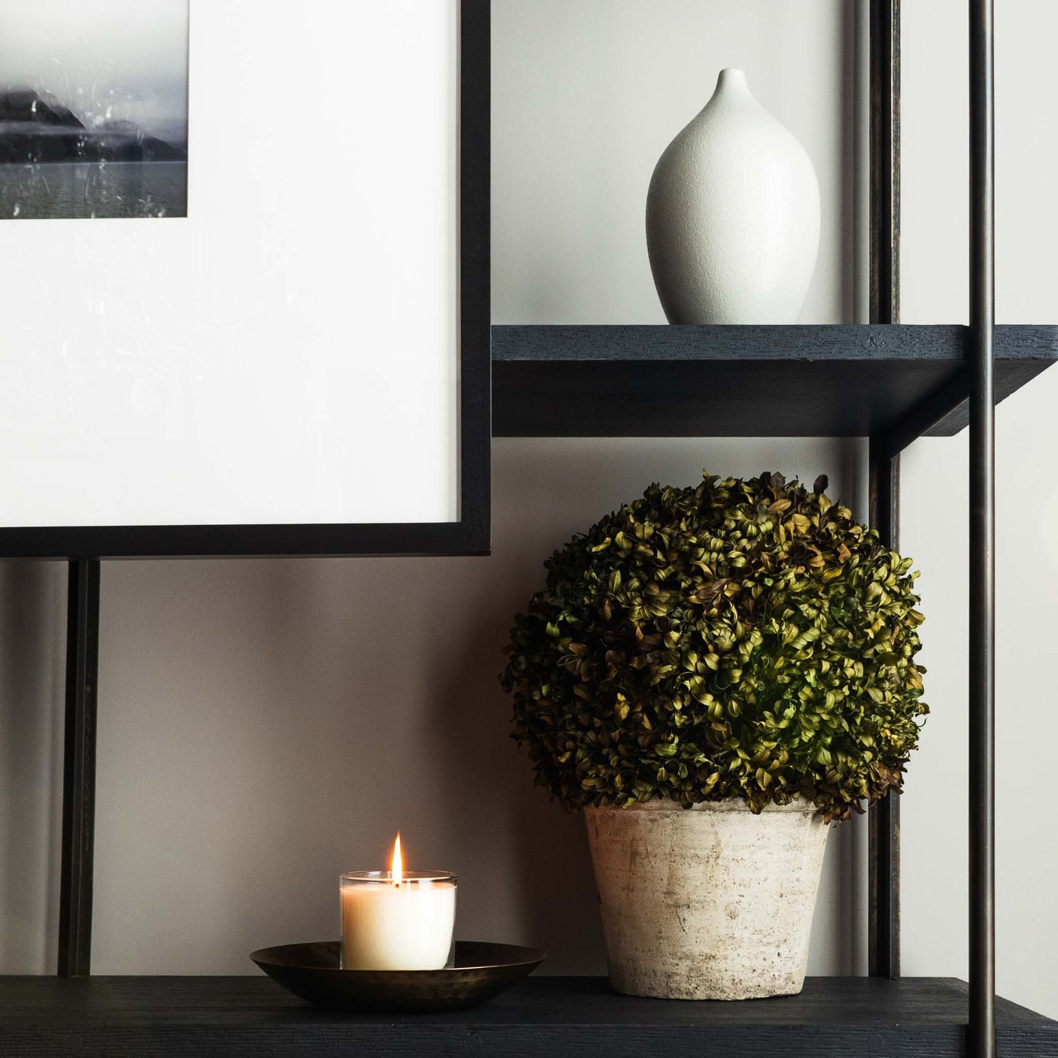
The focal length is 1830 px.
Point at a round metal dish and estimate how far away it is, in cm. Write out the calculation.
Location: (398, 985)
Edges: (271, 977), (542, 960)
Size in the image = √((542 − 271)² + (977 − 960)²) = 272 px
True size ≈ 17.7 cm
Distance from the camera = focal length × true size ÷ size in the image = 1830 × 17.7 ÷ 272 = 119.1 cm
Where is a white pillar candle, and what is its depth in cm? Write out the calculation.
Location: (397, 918)
Edges: (342, 931), (455, 906)
Size in the image = √((455 − 342)² + (931 − 906)²) = 116 px
True size ≈ 7.7 cm
Distance from the camera = focal length × true size ÷ size in the image = 1830 × 7.7 ÷ 116 = 121.5 cm
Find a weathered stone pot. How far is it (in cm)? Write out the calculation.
Location: (706, 898)
Edges: (599, 893), (815, 899)
Size in the image = √((815 − 599)² + (899 − 893)²) = 216 px
True size ≈ 14.6 cm
Distance from the camera = focal length × true size ÷ size in the image = 1830 × 14.6 ÷ 216 = 123.7 cm
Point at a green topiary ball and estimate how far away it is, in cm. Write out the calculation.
Location: (720, 655)
Edges: (504, 671), (917, 639)
Size in the image = √((917 − 504)² + (671 − 639)²) = 414 px
True size ≈ 27.9 cm
Distance from the camera = focal length × true size ÷ size in the image = 1830 × 27.9 ÷ 414 = 123.3 cm
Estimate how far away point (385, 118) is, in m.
1.202
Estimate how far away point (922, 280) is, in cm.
146.2
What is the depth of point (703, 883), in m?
1.226
